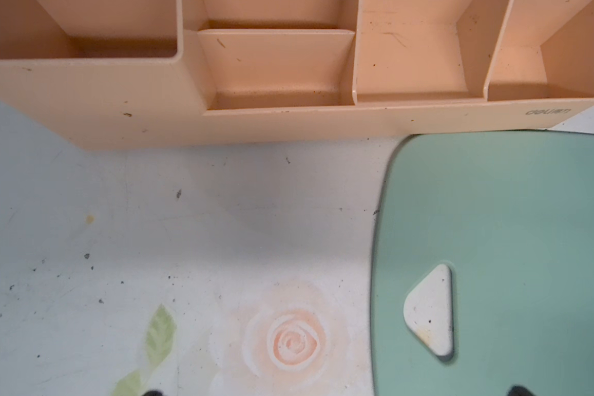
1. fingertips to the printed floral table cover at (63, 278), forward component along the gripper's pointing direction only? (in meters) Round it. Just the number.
0.09
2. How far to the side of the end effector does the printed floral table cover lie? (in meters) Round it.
left 0.16
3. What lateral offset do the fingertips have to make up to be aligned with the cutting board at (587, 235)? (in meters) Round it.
right 0.18
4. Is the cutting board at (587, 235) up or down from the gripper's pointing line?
down
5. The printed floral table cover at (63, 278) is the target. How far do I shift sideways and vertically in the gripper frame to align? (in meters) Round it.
left 0.16; down 0.04
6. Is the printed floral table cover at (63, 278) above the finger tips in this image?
yes
